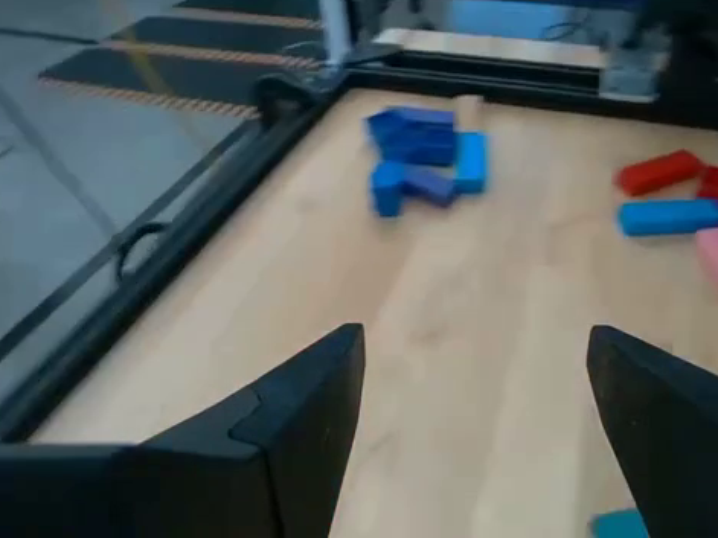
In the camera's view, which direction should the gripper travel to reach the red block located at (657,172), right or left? Right
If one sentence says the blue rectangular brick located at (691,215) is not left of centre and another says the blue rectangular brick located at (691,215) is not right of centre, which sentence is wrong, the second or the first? The second
